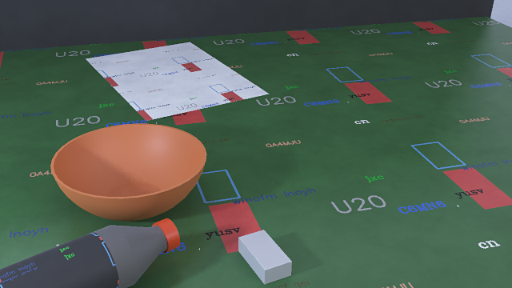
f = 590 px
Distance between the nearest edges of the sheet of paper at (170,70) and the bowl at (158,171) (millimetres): 138
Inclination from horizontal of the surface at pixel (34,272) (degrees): 18
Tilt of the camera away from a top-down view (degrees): 62
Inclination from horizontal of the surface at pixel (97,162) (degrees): 54
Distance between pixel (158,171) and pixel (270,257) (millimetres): 211
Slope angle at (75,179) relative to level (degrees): 53
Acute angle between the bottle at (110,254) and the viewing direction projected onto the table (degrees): 50
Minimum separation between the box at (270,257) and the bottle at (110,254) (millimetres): 60
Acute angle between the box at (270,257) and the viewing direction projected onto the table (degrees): 28
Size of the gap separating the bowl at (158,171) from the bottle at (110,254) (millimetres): 22
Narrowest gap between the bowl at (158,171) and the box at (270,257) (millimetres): 75
